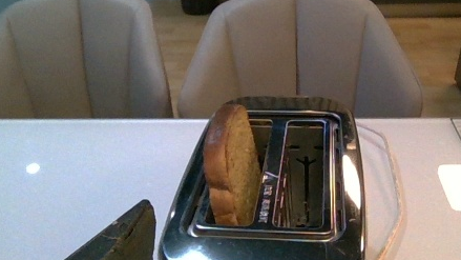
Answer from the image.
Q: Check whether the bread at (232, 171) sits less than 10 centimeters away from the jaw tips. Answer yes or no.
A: No.
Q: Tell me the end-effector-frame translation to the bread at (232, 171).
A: 5.6 centimeters to the left, 13.1 centimeters down and 19.5 centimeters forward.
